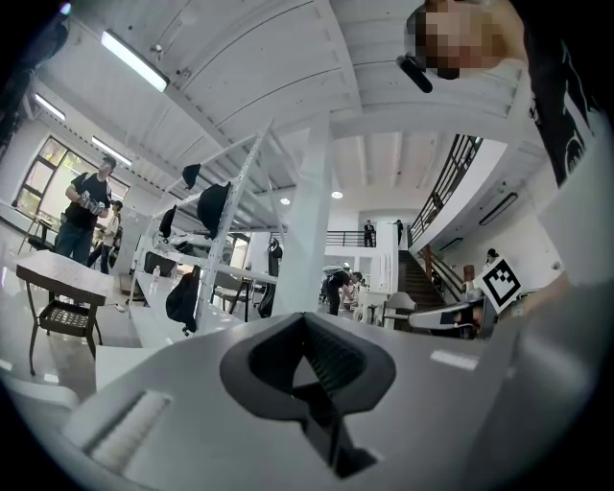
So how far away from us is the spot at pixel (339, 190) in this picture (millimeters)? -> It's about 7359 mm away.
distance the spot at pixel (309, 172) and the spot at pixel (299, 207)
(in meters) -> Approximately 0.346 m.
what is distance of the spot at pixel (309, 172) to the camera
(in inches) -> Around 43.8 in.
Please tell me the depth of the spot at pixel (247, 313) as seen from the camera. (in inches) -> The camera is 64.0 in from the spot at pixel (247, 313).
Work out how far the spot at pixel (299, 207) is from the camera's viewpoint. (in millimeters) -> Around 1022 mm.
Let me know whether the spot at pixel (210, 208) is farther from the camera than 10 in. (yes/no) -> Yes
